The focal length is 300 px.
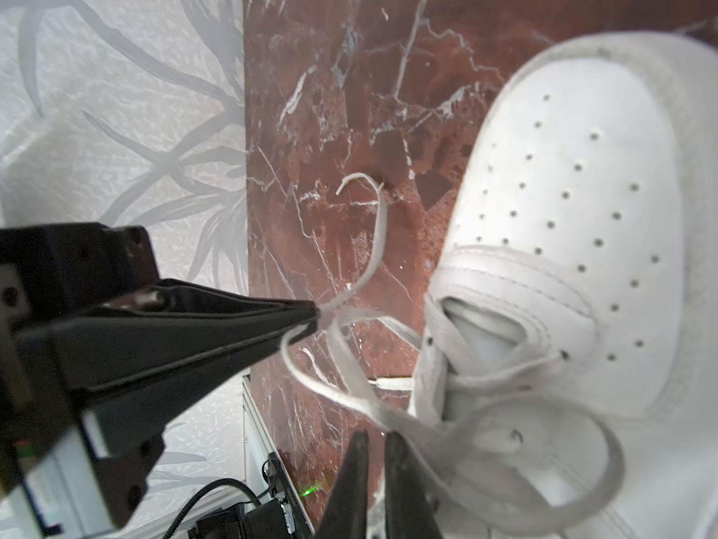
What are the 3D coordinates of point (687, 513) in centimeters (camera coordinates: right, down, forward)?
(9.0, 6.2, 7.8)

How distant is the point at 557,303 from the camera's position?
0.253 feet

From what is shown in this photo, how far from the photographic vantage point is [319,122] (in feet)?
1.041

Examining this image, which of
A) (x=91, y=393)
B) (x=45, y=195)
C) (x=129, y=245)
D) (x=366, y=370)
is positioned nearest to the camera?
(x=91, y=393)

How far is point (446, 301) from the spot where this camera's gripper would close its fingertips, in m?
0.049

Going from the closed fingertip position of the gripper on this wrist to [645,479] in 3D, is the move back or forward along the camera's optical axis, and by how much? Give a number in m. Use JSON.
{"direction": "back", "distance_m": 0.017}

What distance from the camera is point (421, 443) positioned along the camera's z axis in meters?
0.090

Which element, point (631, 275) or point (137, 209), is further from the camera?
point (137, 209)

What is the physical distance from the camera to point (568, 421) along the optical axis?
7.9 centimetres

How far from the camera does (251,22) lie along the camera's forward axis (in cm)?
46.8

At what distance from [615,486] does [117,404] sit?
148 mm

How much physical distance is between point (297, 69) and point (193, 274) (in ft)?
1.434

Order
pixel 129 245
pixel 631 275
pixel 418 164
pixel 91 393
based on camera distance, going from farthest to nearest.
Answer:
pixel 418 164 → pixel 129 245 → pixel 91 393 → pixel 631 275

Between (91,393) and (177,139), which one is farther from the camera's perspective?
(177,139)

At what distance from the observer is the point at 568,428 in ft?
0.259

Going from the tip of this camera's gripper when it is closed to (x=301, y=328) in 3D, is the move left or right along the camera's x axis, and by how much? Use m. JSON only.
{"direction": "left", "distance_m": 0.027}

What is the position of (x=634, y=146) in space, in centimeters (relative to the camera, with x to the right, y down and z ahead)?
(6.8, -2.8, 7.2)

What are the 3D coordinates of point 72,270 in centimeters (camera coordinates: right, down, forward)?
(-10.5, 0.0, 11.6)

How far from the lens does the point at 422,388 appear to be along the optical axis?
9.9 cm

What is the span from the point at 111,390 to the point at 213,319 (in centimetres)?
3.6

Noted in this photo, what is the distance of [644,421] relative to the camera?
0.246 feet

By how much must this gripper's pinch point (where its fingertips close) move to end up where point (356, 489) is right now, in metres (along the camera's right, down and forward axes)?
(-0.004, -0.003, -0.024)

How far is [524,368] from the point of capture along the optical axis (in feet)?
0.257

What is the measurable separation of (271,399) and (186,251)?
0.313m

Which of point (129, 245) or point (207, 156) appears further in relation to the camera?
point (207, 156)

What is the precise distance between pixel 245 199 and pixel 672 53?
0.649 m

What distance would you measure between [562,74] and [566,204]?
0.117 ft
